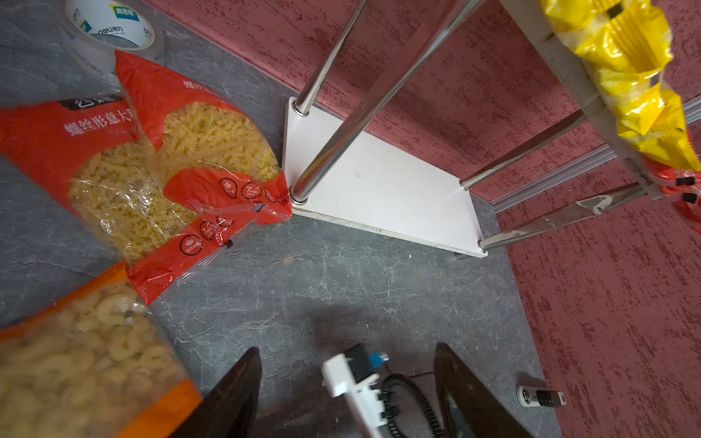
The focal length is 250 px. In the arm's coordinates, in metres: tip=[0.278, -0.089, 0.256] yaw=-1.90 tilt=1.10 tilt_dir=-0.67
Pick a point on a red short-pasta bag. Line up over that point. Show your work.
Red short-pasta bag: pixel (215, 169)
Going straight down, the gripper lands at: (221, 369)
Error right in the image ≈ -0.062 m
Error up in the image ≈ 0.159 m
Image right, in the arm's axes = (cos(yaw), sin(yaw)) = (cos(-1.90), sin(-1.90)) = (-0.323, -0.946)
Image up, in the arm's axes = (-sin(yaw), cos(yaw)) = (0.946, -0.323)
Move = error right × image right + error up × image up = -0.062 × (-0.323, -0.946) + 0.159 × (0.946, -0.323) = (0.170, 0.007) m
Target = tip + move = (0.278, -0.089) + (0.170, 0.007) = (0.448, -0.082) m
Length of the move = √(0.170² + 0.007²) = 0.170 m
Lined up before moving (within 0.02 m)? 0.170 ≥ 0.02, so no
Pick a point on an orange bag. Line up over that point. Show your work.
Orange bag: pixel (93, 377)
Going straight down, the gripper lands at: (221, 369)
Error right in the image ≈ -0.102 m
Error up in the image ≈ -0.005 m
Image right, in the arm's axes = (cos(yaw), sin(yaw)) = (cos(-1.90), sin(-1.90)) = (-0.323, -0.946)
Image up, in the arm's axes = (-sin(yaw), cos(yaw)) = (0.946, -0.323)
Move = error right × image right + error up × image up = -0.102 × (-0.323, -0.946) + (-0.005) × (0.946, -0.323) = (0.028, 0.098) m
Target = tip + move = (0.278, -0.089) + (0.028, 0.098) = (0.306, 0.009) m
Length of the move = √(0.028² + 0.098²) = 0.102 m
Lined up before moving (within 0.02 m)? 0.102 ≥ 0.02, so no
